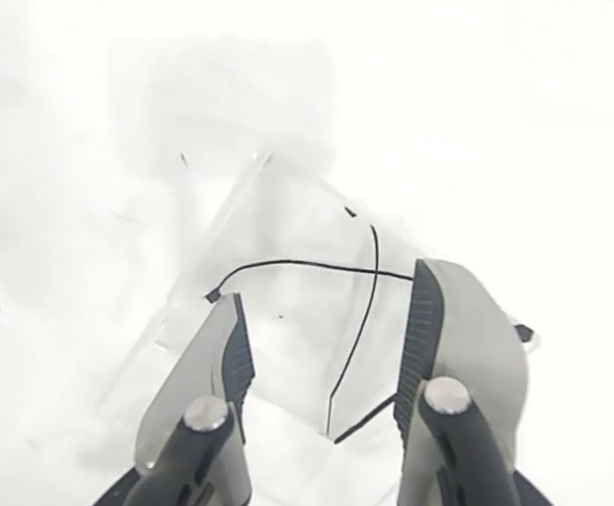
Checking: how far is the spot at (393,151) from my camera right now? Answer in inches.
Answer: roughly 5.9 in
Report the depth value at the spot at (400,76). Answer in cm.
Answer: roughly 14.3 cm
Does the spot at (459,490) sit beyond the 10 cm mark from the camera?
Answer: no
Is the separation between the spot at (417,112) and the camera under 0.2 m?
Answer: yes
